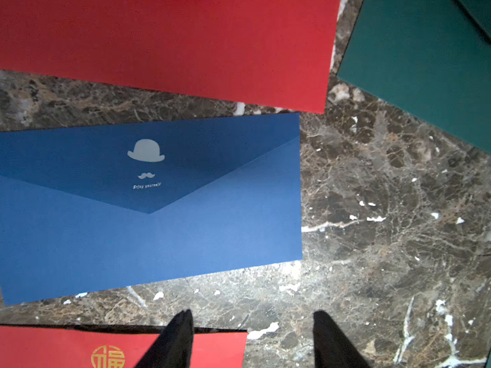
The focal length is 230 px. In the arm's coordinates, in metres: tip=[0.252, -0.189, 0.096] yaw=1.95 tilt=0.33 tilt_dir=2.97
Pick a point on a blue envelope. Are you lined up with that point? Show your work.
Blue envelope: pixel (139, 214)
Going straight down, the gripper lands at: (228, 240)
Gap right in the image ≈ -0.063 m
Gap up in the image ≈ 0.023 m
Image right, in the arm's axes = (cos(yaw), sin(yaw)) = (cos(1.95), sin(1.95)) = (-0.370, 0.929)
Image up, in the arm's axes = (-sin(yaw), cos(yaw)) = (-0.929, -0.370)
Move = gap right × image right + gap up × image up = -0.063 × (-0.370, 0.929) + 0.023 × (-0.929, -0.370) = (0.002, -0.067) m
Target = tip + move = (0.252, -0.189) + (0.002, -0.067) = (0.254, -0.256) m
Distance to move = √(0.002² + (-0.067)²) = 0.067 m
Lined up (within 0.02 m)? 0.067 ≥ 0.02, so no
